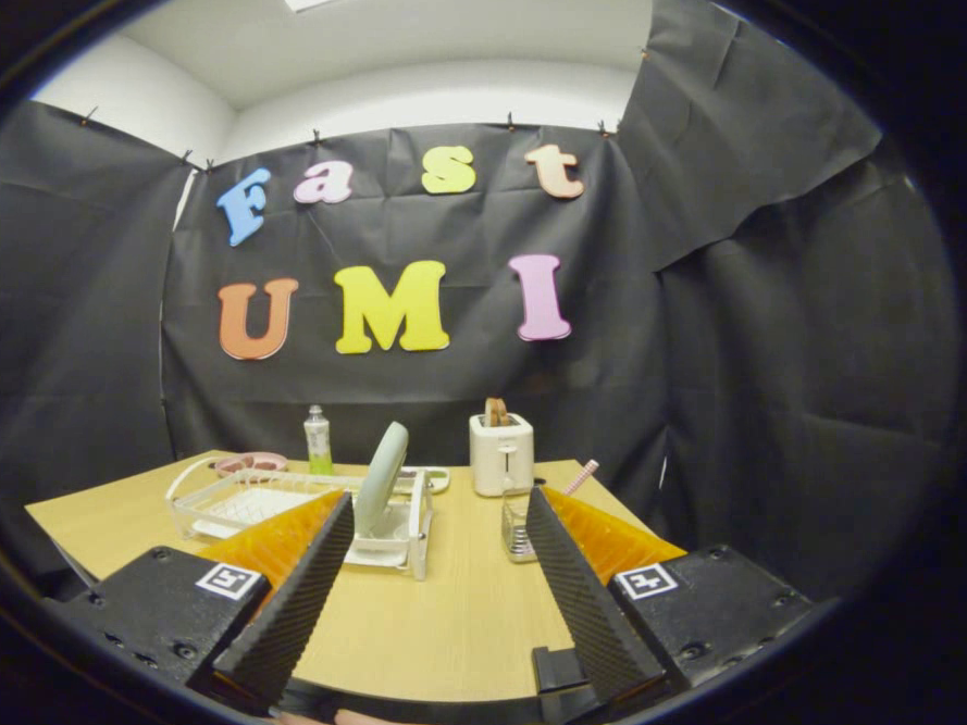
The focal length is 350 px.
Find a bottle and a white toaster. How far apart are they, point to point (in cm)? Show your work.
Bottle: pixel (318, 427), depth ≈ 77.1 cm
White toaster: pixel (501, 444), depth ≈ 67.4 cm
Offset in the image plane ≈ 41.1 cm
Depth offset = 77.1 − 67.4 = 9.7 cm
Distance = √(offset in the image plane² + depth offset²) = √(41.1² + 9.7²) = 42.2 cm
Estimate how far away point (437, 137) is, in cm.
110.5
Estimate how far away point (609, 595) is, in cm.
6.3
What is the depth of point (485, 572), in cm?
39.0
